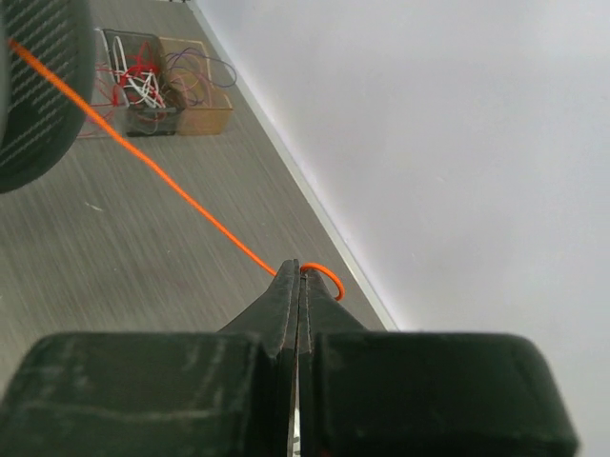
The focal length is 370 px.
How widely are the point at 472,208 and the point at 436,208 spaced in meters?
0.053

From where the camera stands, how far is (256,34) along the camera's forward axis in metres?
0.707

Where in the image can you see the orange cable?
(172,186)

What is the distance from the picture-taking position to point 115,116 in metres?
0.522

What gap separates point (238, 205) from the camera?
1.976 ft

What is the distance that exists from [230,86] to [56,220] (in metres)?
0.412

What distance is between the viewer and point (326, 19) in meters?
0.578

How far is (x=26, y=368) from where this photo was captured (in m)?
0.033

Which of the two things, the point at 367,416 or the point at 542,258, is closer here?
the point at 367,416

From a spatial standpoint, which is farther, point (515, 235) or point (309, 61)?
point (309, 61)

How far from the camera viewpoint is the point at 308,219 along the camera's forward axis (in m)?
0.657

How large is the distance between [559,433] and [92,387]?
3.9 centimetres

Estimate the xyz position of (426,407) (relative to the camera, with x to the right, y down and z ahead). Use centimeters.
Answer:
(1.0, 1.5, 3.1)

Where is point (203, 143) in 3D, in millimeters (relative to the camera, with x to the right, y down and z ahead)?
(-174, -144, 629)

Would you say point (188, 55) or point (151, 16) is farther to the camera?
point (151, 16)

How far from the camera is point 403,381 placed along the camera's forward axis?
32mm

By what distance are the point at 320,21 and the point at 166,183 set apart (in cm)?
35.1

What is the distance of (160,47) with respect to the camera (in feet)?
1.964
